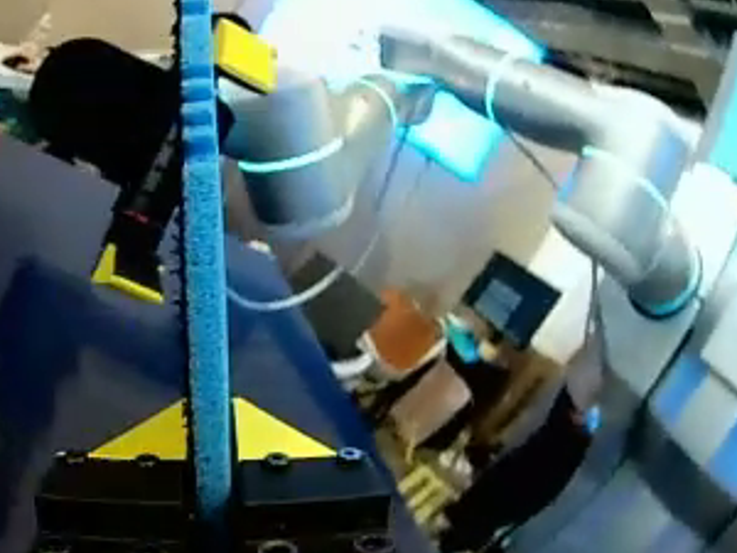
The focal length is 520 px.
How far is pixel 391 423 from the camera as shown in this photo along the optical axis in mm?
2625

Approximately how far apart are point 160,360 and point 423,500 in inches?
78.25

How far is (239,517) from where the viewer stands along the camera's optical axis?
0.079 metres

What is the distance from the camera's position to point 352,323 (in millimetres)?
1735

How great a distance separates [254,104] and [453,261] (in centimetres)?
244.8

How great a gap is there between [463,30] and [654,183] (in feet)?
5.377

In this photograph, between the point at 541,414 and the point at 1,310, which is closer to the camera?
the point at 1,310

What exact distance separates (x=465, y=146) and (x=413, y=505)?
5.006 ft

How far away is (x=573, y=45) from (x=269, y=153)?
685.1 cm

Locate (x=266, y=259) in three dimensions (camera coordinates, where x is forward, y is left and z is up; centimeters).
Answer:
(111.9, 22.2, 3.7)

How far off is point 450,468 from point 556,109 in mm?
2456

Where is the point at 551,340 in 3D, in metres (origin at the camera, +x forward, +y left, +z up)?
(3.023, -1.129, -0.403)

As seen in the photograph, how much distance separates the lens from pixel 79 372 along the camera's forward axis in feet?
1.496

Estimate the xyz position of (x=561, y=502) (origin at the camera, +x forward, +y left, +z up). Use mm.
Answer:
(846, -376, -410)

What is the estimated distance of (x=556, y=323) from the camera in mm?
3002

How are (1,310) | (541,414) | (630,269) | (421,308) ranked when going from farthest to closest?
1. (541,414)
2. (421,308)
3. (630,269)
4. (1,310)

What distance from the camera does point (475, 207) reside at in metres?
2.697

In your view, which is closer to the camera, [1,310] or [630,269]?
[1,310]

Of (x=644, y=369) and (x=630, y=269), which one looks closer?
(x=630, y=269)

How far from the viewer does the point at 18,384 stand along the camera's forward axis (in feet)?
1.248

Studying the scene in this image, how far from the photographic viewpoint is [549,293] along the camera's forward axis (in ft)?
8.451

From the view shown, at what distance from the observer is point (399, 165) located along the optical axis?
7.650ft

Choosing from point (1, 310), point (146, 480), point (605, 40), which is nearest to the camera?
point (146, 480)
